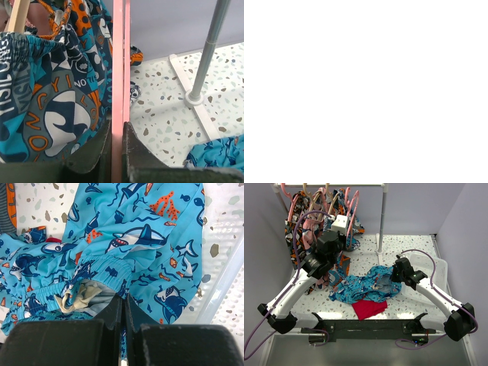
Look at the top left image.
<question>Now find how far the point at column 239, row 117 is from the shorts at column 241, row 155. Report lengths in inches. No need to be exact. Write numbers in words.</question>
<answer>five inches</answer>
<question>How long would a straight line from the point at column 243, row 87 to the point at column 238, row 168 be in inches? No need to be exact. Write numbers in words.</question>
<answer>twelve inches</answer>
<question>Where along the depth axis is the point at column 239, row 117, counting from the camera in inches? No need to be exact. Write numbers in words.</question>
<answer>twenty-two inches</answer>
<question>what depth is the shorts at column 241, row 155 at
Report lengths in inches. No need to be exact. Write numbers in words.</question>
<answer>eighteen inches</answer>
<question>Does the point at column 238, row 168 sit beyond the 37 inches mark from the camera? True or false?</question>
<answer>false</answer>
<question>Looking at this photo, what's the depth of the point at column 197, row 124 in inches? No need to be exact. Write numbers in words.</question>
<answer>twenty-two inches</answer>
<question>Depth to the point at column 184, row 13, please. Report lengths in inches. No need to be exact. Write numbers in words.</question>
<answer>twenty-four inches</answer>
